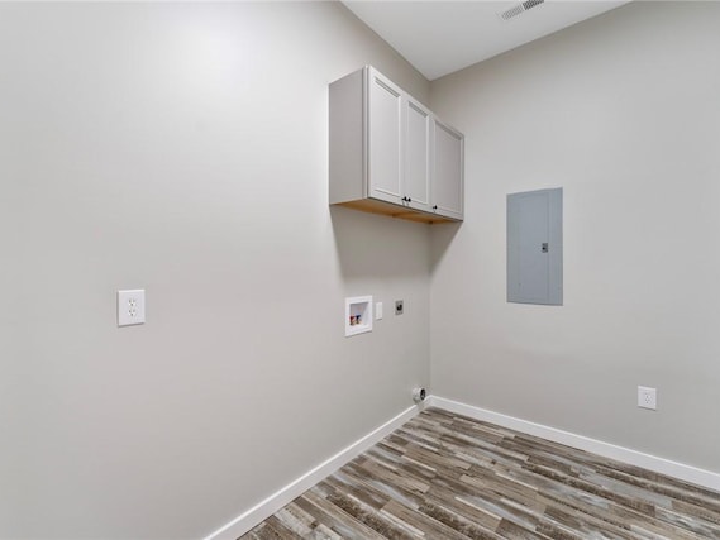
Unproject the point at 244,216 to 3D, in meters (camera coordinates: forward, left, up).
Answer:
(1.57, 0.55, 0.25)

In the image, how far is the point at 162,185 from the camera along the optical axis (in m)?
1.29

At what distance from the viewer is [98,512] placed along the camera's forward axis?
1145 mm

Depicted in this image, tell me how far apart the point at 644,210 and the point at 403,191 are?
1.48 m

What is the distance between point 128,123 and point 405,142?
1490 mm

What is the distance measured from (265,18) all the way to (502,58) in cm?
188

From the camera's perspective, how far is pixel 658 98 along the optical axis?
2.06 meters

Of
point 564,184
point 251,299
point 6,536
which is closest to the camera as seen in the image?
point 6,536

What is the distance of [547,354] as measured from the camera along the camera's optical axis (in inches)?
97.0

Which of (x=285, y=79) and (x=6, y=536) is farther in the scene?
(x=285, y=79)

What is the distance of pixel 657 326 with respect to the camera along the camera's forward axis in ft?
6.84

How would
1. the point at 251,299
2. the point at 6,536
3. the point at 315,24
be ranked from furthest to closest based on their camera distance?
the point at 315,24, the point at 251,299, the point at 6,536

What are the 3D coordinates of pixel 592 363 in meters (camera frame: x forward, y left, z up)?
(2.29, -1.56, -0.63)

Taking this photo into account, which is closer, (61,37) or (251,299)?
(61,37)

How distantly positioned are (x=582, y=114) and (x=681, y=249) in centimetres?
105

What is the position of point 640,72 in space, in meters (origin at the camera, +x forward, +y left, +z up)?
(2.11, -1.73, 1.22)

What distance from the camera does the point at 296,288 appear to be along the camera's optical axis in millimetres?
1827

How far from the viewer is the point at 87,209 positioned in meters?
1.10

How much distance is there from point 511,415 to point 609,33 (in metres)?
2.72

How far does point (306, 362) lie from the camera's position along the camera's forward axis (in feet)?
6.22

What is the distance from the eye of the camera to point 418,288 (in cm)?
287

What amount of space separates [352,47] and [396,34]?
0.43 m

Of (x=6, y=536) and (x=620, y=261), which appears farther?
(x=620, y=261)
